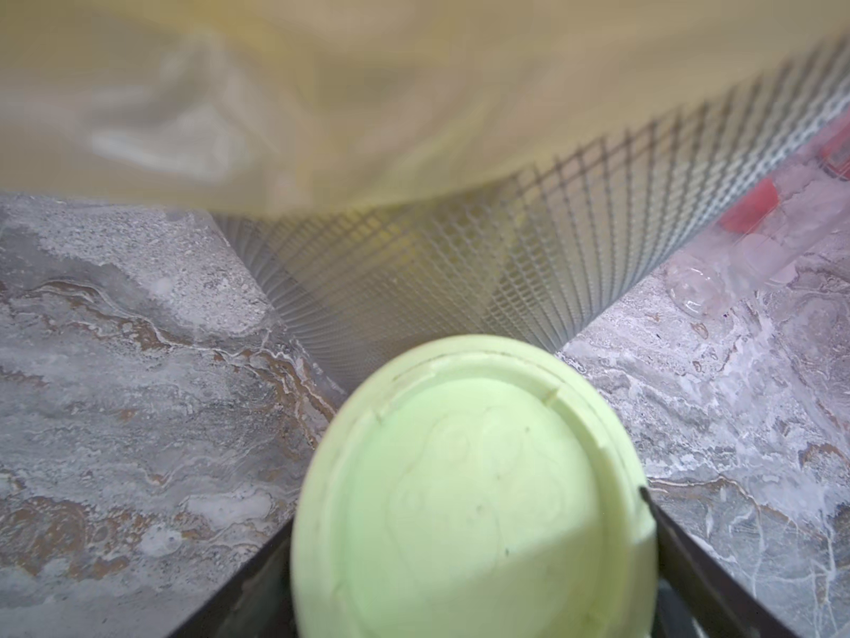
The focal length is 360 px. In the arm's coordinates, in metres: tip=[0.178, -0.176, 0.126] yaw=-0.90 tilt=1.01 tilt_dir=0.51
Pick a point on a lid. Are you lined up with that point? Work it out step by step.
Lid: pixel (470, 485)
Where the gripper would land, going straight down: (479, 516)
Error right in the image ~ -0.008 m
Error up in the image ~ 0.005 m
Image right, in the arm's axes = (cos(yaw), sin(yaw)) = (cos(-0.90), sin(-0.90)) = (0.622, -0.783)
Image up, in the arm's axes = (-sin(yaw), cos(yaw)) = (0.783, 0.622)
Move = error right * image right + error up * image up = -0.008 * (0.622, -0.783) + 0.005 * (0.783, 0.622) = (-0.001, 0.009) m
Target = tip + move = (0.178, -0.176) + (-0.001, 0.009) = (0.177, -0.167) m
Distance to move = sqrt((-0.001)**2 + 0.009**2) = 0.009 m
Lined up (within 0.02 m)? 0.009 < 0.02, so yes
